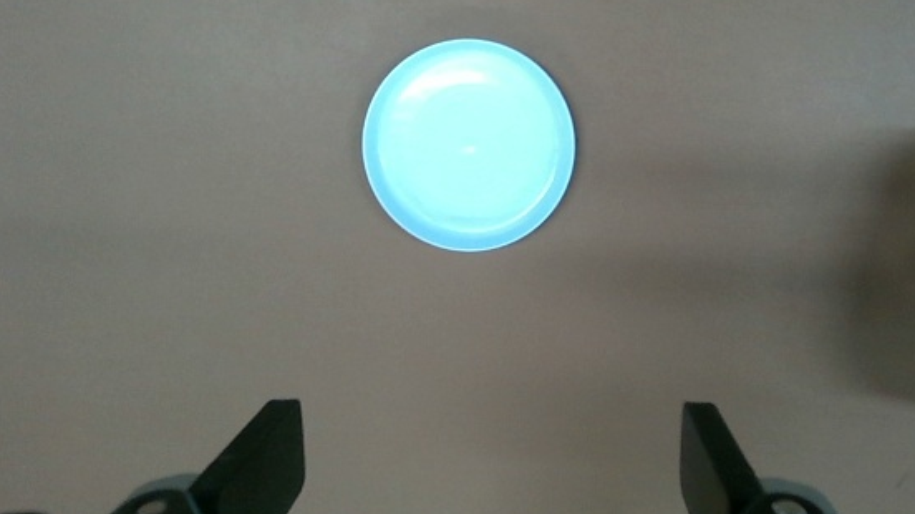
Operator: How far away from the viewer does the light blue plate at [469, 145] sit? No need to be exact. Reply in plain English.
Robot: I'd say 57 cm.
Operator: right shift needed to reach the light blue plate at [469, 145]?
Robot: nope
